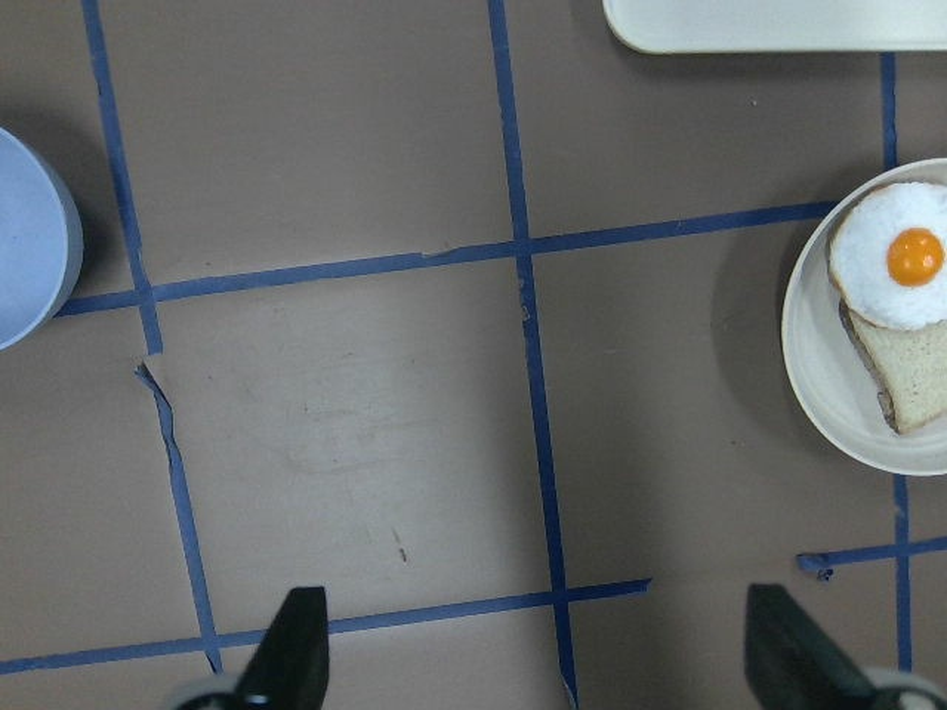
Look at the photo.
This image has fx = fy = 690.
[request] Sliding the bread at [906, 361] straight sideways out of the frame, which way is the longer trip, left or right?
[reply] left
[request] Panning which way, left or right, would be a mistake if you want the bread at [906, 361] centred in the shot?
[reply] left
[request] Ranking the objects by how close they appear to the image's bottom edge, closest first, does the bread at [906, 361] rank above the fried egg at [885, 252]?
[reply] yes
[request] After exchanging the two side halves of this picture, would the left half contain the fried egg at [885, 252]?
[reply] yes
